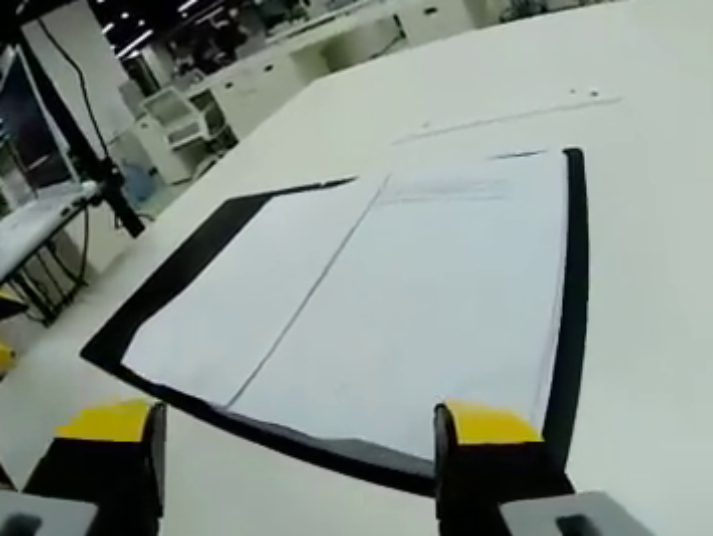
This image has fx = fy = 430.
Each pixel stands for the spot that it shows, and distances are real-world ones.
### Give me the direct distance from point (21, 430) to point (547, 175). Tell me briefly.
576 millimeters

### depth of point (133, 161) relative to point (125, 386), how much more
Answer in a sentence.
My estimate is 3344 millimeters.

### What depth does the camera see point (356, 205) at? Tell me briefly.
Roughly 424 millimeters from the viewpoint.

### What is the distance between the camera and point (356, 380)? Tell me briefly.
Maybe 247 millimeters.

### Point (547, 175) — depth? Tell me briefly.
Estimated at 331 millimeters.

